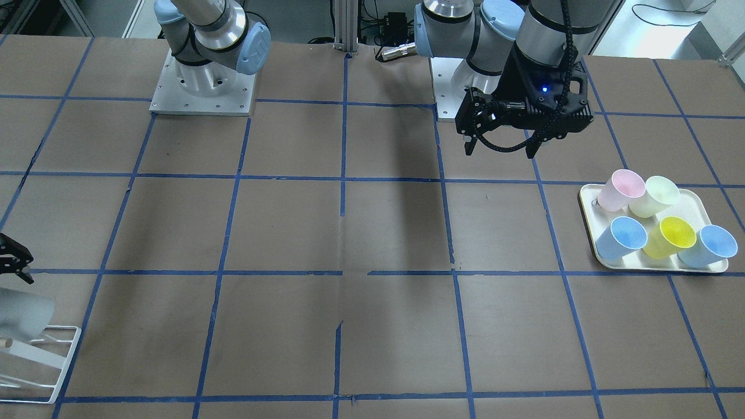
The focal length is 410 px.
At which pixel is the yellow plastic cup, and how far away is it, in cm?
(672, 235), 88.4 cm
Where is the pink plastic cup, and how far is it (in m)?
(623, 185), 0.943 m
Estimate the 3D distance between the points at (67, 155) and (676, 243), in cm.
138.1
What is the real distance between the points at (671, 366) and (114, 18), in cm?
309.9
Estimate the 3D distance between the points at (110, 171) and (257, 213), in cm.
36.7
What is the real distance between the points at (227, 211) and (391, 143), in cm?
43.1
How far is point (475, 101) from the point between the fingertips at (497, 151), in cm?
11.8
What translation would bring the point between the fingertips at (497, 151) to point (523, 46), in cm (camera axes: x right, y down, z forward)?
-1.8, -9.1, -15.5
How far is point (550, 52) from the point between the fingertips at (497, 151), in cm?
19.2
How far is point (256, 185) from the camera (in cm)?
94.8
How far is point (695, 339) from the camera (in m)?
0.82
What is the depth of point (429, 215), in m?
0.94
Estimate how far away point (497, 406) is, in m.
0.74
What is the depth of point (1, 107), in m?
1.03
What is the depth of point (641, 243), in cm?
84.9
